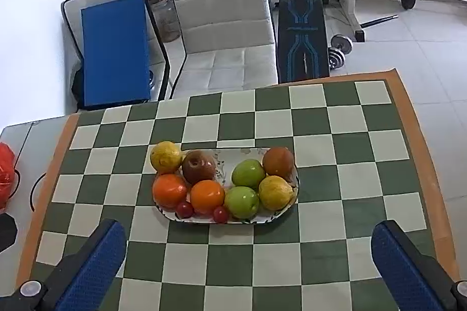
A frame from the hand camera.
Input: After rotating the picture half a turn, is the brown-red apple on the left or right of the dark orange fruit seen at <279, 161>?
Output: right
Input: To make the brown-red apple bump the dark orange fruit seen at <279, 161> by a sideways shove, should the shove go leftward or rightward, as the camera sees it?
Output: rightward
